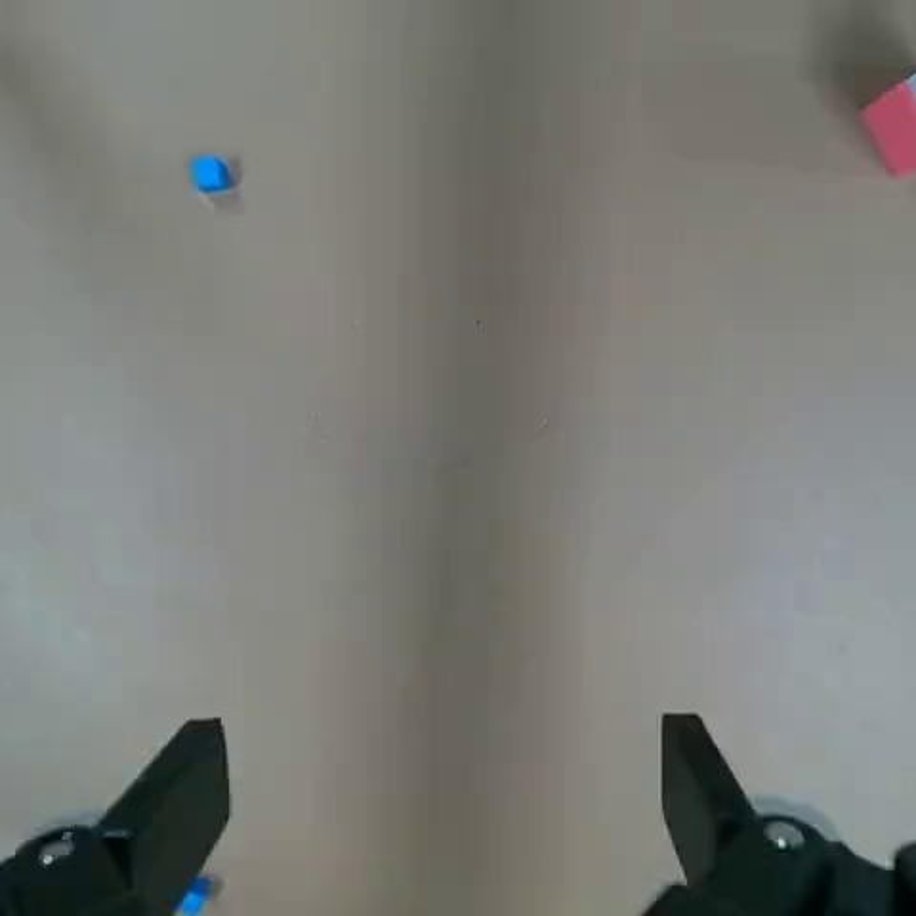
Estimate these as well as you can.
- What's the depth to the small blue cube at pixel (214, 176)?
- Close to 583 mm.
